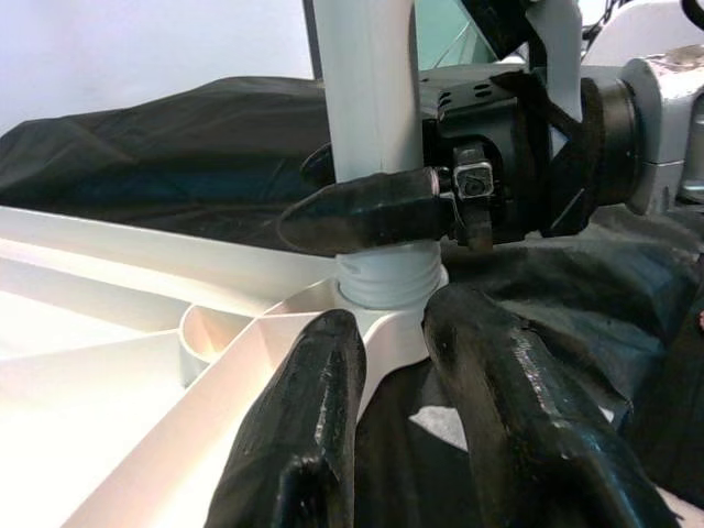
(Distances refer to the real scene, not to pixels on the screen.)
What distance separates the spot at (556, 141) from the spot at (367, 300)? 89mm
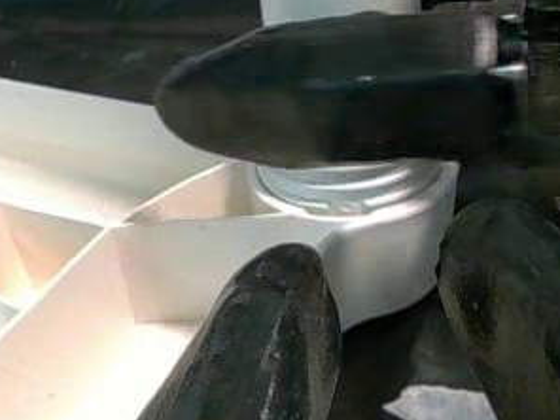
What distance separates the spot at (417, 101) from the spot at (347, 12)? 35mm
